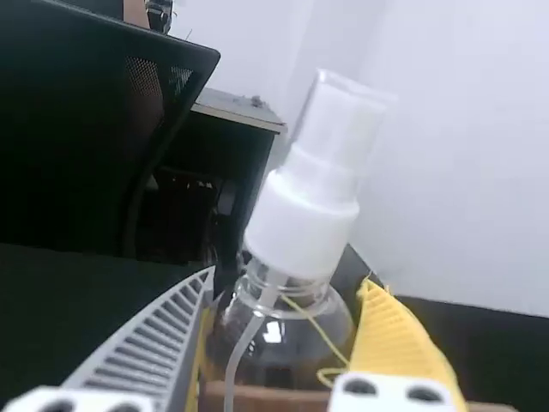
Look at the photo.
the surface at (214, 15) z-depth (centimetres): 150.3
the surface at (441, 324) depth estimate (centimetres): 35.9
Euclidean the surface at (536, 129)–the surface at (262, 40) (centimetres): 105.9
